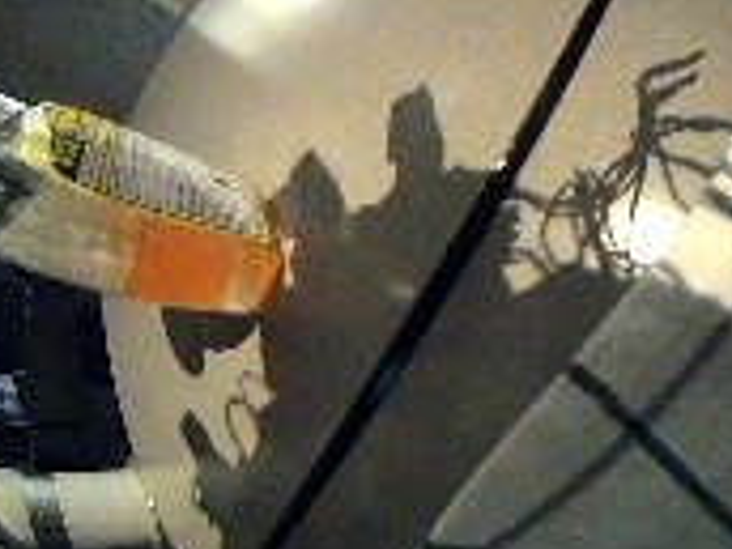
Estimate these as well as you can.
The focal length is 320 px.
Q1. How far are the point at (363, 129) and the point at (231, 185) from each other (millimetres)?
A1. It's about 58 mm.

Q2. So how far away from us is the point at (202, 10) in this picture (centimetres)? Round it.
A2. 53 cm, roughly.

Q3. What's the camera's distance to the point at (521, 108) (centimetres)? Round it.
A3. Close to 8 cm.

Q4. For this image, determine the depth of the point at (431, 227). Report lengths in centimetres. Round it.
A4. It's roughly 9 cm from the lens.

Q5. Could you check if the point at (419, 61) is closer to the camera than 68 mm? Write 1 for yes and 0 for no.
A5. 0

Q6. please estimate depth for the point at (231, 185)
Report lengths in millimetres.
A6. Roughly 124 mm from the viewpoint.

